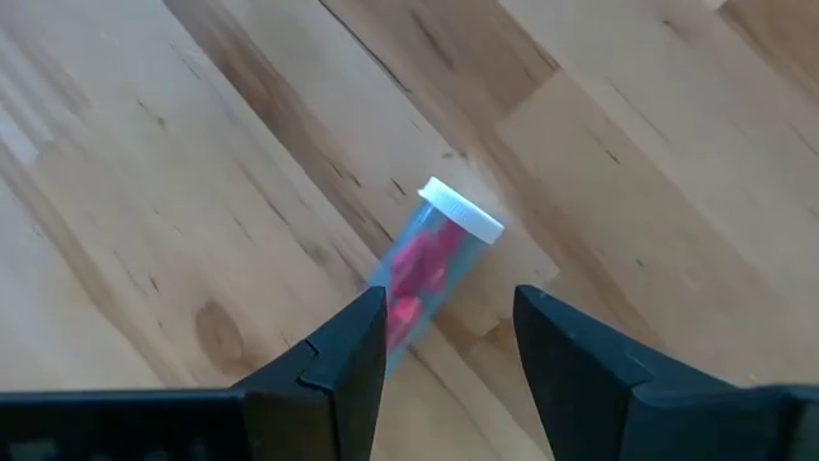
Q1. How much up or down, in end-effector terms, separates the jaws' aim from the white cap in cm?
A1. Up by 1.9 centimeters.

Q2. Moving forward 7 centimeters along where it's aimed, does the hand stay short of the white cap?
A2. No.

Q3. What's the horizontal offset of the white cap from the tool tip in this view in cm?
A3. Left by 0.2 centimeters.

